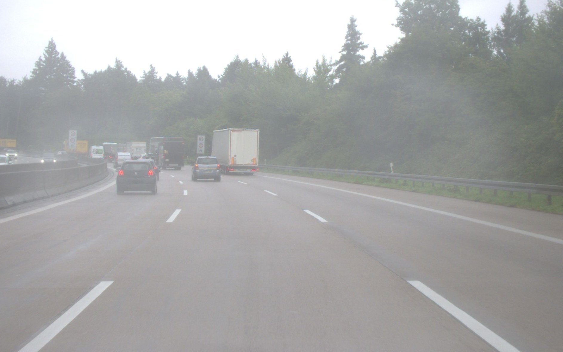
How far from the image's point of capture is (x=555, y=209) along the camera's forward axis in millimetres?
29686

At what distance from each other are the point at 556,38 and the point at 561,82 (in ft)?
7.27

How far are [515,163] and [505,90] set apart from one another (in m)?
14.3

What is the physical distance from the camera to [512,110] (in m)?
62.6

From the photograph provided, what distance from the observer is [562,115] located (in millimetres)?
50234

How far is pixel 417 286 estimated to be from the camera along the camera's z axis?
1231cm

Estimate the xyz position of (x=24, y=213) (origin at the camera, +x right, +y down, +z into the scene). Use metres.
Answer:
(-6.83, 0.99, 27.10)

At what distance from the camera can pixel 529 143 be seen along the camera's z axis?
159 feet

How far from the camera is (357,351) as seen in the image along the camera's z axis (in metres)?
8.07

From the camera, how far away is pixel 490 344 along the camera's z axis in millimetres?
8432

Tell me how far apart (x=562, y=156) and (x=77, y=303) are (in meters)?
35.8

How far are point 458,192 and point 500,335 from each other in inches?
1383

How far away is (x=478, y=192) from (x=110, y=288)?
30.0 meters

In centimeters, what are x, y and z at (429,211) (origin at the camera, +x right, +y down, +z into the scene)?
(425, 102, 2931)

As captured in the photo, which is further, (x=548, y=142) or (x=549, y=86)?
(x=549, y=86)

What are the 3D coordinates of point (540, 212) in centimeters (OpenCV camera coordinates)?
(737, 104, 2904)

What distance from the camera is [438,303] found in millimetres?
10875

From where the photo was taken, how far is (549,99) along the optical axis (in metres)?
53.3

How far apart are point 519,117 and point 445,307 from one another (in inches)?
2028
